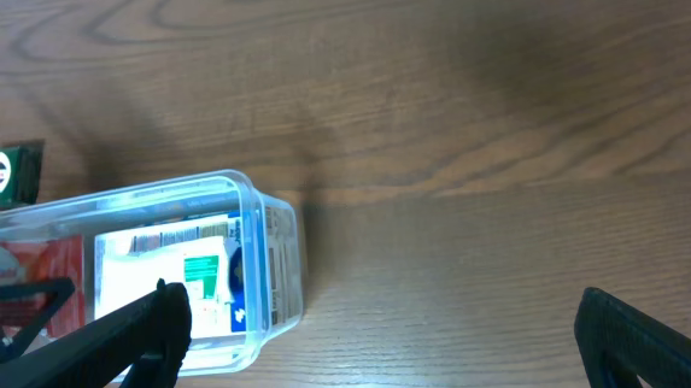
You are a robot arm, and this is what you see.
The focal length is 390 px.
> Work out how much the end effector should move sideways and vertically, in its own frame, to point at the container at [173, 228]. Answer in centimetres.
left by 17.5; down by 10.4
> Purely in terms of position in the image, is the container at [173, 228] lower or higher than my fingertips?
higher
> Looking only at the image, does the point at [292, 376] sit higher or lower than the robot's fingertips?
lower
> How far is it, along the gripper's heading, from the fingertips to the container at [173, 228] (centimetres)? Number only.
20.3
